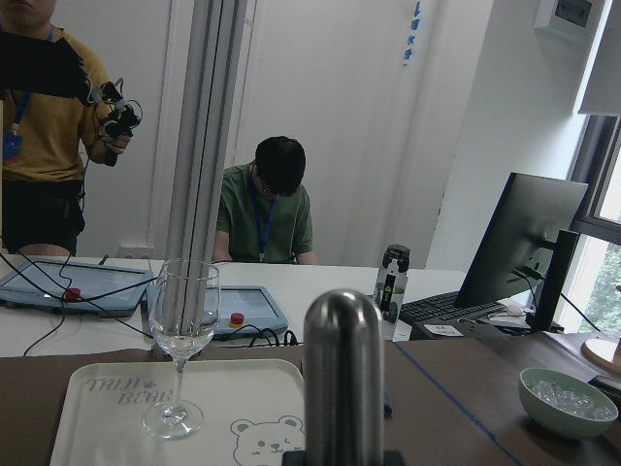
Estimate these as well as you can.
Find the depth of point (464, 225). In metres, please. 2.479 metres
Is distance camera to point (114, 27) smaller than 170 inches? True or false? true
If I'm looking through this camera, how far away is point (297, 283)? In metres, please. 1.354 metres
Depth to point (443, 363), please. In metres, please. 0.815 metres
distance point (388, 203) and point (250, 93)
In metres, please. 1.015 metres
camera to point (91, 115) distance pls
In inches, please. 60.9 inches
